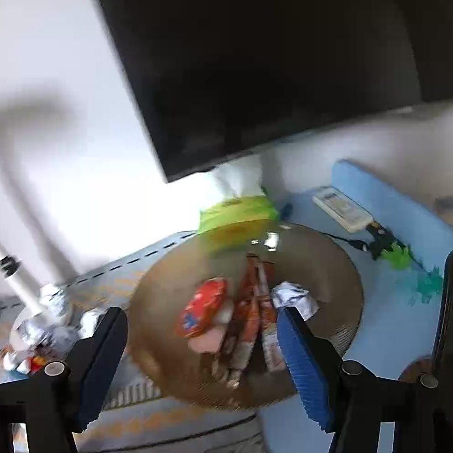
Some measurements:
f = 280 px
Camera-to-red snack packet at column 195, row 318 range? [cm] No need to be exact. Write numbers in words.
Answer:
Thirty-two centimetres
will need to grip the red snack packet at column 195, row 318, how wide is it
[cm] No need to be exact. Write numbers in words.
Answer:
Three centimetres
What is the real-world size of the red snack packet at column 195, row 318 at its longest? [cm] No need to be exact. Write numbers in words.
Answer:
Eight centimetres
